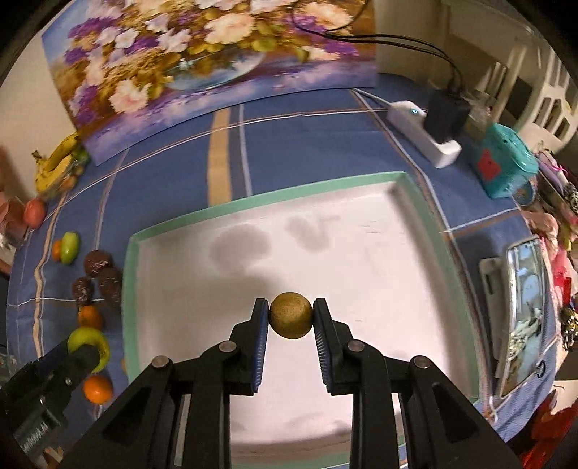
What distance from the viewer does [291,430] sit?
5.30 inches

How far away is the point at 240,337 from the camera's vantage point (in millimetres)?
86

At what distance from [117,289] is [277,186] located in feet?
0.67

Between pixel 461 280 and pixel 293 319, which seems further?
pixel 461 280

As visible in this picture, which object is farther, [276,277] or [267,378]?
[276,277]

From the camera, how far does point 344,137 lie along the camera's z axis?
0.820 feet

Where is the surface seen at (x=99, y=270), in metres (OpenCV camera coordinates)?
(-0.228, 0.028, 0.195)

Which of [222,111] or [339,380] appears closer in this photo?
[339,380]

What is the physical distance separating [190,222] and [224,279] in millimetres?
65

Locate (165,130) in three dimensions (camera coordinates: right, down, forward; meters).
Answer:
(-0.217, -0.207, 0.310)

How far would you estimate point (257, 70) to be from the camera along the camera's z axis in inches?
10.48

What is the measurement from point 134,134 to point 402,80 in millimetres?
555

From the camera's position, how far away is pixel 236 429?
0.14 meters

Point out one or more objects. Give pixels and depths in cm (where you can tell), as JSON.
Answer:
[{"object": "flower painting", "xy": [202, 61]}, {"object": "white power strip", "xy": [422, 133], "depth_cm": 21.8}, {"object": "teal box", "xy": [506, 166]}, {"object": "small brown round fruit", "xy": [290, 316], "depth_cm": 10.8}]

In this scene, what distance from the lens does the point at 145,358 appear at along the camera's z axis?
6.32 inches

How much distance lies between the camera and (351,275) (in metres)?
0.18

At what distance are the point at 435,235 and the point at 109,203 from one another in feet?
1.36

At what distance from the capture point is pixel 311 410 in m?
0.14
